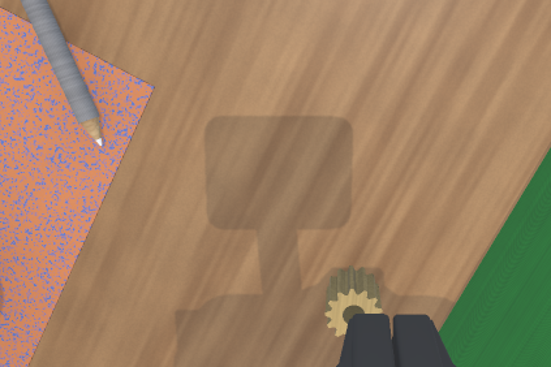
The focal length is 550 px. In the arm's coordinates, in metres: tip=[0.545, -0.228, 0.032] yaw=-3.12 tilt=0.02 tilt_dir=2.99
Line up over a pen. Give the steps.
Pen: pixel (48, 34)
Where the gripper would land: (373, 234)
Offset right in the picture ≈ -0.114 m
Offset up in the picture ≈ 0.076 m
Picture right, in the arm's axes = (cos(yaw), sin(yaw)) = (cos(-3.12), sin(-3.12)) = (-1.000, -0.022)
Picture up, in the arm's axes = (-sin(yaw), cos(yaw)) = (0.022, -1.000)
Move = offset right · picture right + offset up · picture up = -0.114 · (-1.000, -0.022) + 0.076 · (0.022, -1.000) = (0.116, -0.073) m
Goal = tip + move = (0.545, -0.228) + (0.116, -0.073) = (0.661, -0.301) m
Distance to move = √(0.116² + (-0.073)²) = 0.137 m
Lined up before moving (within 0.02 m)? 0.137 ≥ 0.02, so no
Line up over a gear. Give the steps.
Gear: pixel (351, 293)
Where the gripper would land: (373, 234)
Offset right in the picture ≈ -0.009 m
Offset up in the picture ≈ -0.015 m
Picture right, in the arm's axes = (cos(yaw), sin(yaw)) = (cos(-3.12), sin(-3.12)) = (-1.000, -0.022)
Picture up, in the arm's axes = (-sin(yaw), cos(yaw)) = (0.022, -1.000)
Move = offset right · picture right + offset up · picture up = -0.009 · (-1.000, -0.022) + (-0.015) · (0.022, -1.000) = (0.009, 0.015) m
Goal = tip + move = (0.545, -0.228) + (0.009, 0.015) = (0.554, -0.213) m
Distance to move = √(0.009² + 0.015²) = 0.017 m
Lined up before moving (within 0.02 m)? 0.017 < 0.02, so yes
